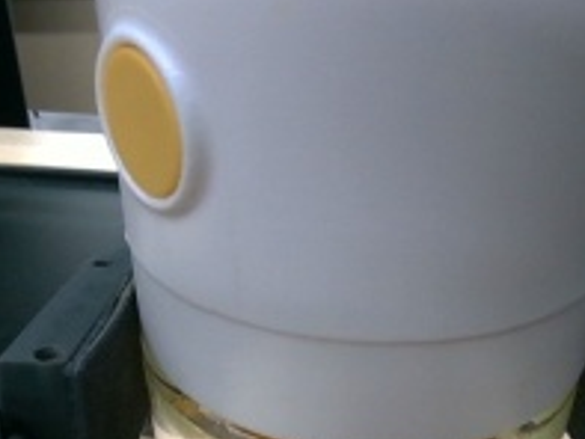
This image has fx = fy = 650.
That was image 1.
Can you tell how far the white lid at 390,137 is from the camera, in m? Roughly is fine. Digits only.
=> 0.05
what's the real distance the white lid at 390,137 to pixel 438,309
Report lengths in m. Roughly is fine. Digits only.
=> 0.02
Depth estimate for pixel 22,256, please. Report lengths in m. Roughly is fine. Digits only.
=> 0.33
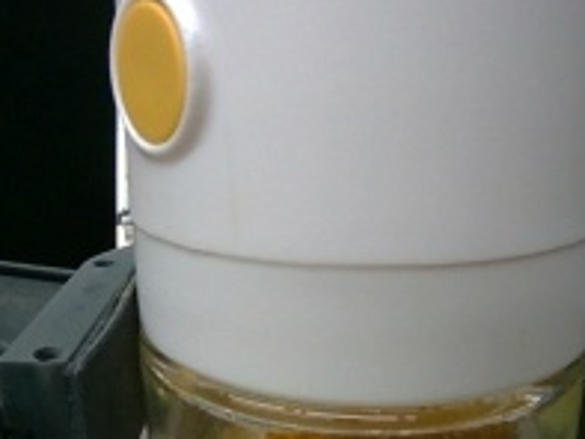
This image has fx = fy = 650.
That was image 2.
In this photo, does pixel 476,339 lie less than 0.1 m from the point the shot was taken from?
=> yes
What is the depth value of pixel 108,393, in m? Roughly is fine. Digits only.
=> 0.08
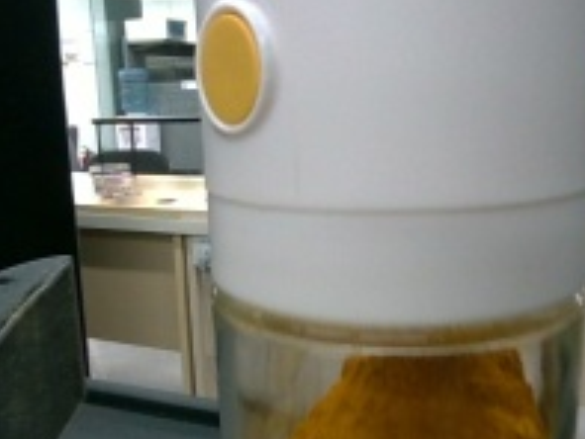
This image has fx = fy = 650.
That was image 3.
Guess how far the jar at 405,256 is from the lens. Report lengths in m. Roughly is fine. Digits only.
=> 0.07
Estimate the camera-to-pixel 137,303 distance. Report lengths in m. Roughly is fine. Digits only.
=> 1.72
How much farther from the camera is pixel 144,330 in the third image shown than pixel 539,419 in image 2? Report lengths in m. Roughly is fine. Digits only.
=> 1.66
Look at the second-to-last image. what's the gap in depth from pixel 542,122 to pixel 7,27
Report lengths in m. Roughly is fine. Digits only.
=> 1.42
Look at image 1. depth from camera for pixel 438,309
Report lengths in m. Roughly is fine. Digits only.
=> 0.06
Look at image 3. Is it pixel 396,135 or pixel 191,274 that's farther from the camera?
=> pixel 191,274
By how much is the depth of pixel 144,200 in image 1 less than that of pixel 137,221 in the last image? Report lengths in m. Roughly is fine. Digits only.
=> 1.57
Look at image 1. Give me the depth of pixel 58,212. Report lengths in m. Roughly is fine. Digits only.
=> 0.38
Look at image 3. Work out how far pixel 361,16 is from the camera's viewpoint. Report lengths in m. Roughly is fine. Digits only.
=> 0.08
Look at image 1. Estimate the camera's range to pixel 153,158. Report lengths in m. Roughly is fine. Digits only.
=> 0.06
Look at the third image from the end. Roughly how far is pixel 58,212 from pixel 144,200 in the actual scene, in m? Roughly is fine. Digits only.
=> 0.34
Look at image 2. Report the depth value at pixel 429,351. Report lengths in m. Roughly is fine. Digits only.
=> 0.06
